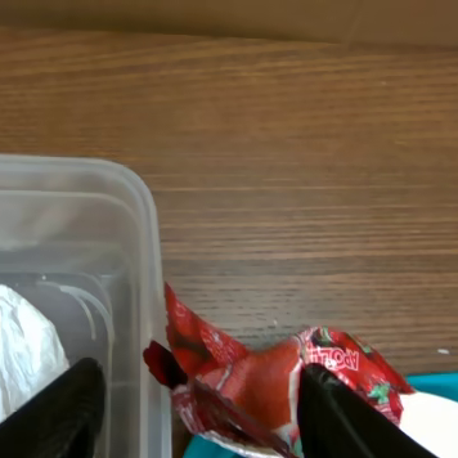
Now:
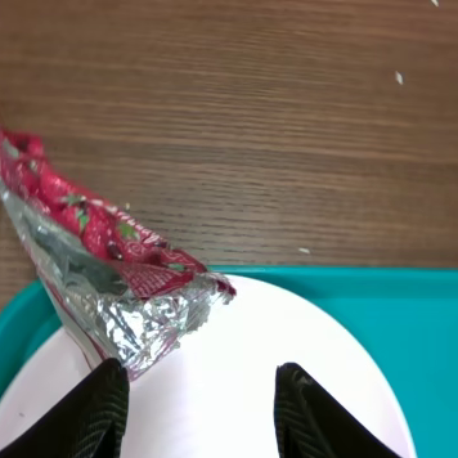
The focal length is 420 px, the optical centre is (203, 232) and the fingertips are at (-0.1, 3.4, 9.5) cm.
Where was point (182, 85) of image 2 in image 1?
[304, 201]
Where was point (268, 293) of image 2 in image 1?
[433, 404]
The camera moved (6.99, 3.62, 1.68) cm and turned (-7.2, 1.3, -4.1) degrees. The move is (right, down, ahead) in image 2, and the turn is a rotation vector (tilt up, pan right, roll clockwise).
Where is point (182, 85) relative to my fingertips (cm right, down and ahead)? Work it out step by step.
Match in image 1: (304, 201)
Lens distortion: small
Without the rotation = (304, 201) rotated by (7.2, -1.3, 4.1) degrees = (299, 155)
Parallax in x = 299 - 182 = 117 px
Pixels from centre = 299 - 203 = 96 px
Depth = (focal length * move right - pixels from centre * move ahead) / parallax = (420 * 6.99 - 96 * 1.68) / 117 = (2935.8 - 161.28) / 117 = 2774.52 / 117 = 23.7 cm
Right of the camera = (x - centre x) * depth / focal length = (182 - 203) * 23.7 / 420 = -1.2 cm
Down from the camera = (y - centre y) * depth / focal length = (85 - 232) * 23.7 / 420 = -8.3 cm
From the fingertips = (right, down, depth) - fingertips = (-1.2, -8.3, 23.7) - (-0.1, 3.4, 9.5) = (-1.1, -11.7, 14.2) cm
Between the fingers? no
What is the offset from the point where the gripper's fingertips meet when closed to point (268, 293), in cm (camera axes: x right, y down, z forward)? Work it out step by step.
Match in image 1: (433, 404)
Lens distortion: small
Without the rotation = (433, 404) rotated by (7.2, -1.3, 4.1) degrees = (401, 358)
Parallax in x = 401 - 268 = 133 px
Pixels from centre = 401 - 203 = 198 px
Depth = (focal length * move right - pixels from centre * move ahead) / parallax = (420 * 6.99 - 198 * 1.68) / 133 = (2935.8 - 332.64) / 133 = 2603.16 / 133 = 19.6 cm
Right of the camera = (x - centre x) * depth / focal length = (268 - 203) * 19.6 / 420 = 3.0 cm
Down from the camera = (y - centre y) * depth / focal length = (293 - 232) * 19.6 / 420 = 2.8 cm
From the fingertips = (right, down, depth) - fingertips = (3.0, 2.8, 19.6) - (-0.1, 3.4, 9.5) = (3.1, -0.6, 10.1) cm
Between the fingers? no
